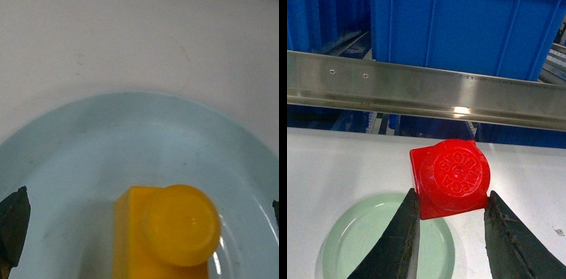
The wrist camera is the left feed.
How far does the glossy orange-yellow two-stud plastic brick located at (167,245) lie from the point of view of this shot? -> 9.4 centimeters
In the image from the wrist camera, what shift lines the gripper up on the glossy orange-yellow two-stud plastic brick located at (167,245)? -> 0.4 centimeters right, 0.7 centimeters down
